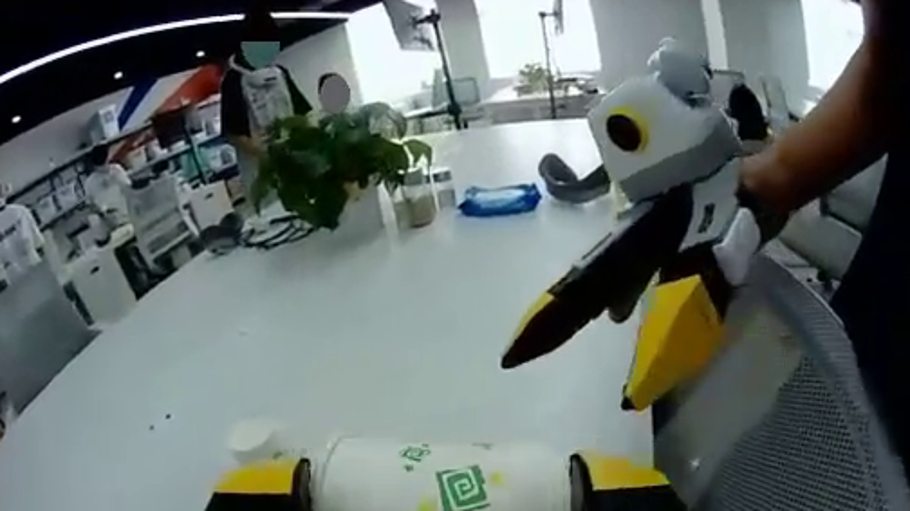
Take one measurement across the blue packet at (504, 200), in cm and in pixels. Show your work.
Real span ≈ 17.3 cm
Edges: (461, 202), (540, 199)
Span in pixels = √((540 - 461)² + (202 - 199)²) = 79 px
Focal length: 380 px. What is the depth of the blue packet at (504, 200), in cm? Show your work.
Depth = focal length · real span / span in pixels = 380 · 17.3 / 79 = 83.2 cm
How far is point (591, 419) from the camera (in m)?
0.33
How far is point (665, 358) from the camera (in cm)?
10.2
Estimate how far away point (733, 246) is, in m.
0.11
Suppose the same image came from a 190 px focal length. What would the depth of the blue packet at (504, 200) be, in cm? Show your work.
Depth = focal length · real span / span in pixels = 190 · 17.3 / 79 = 41.6 cm
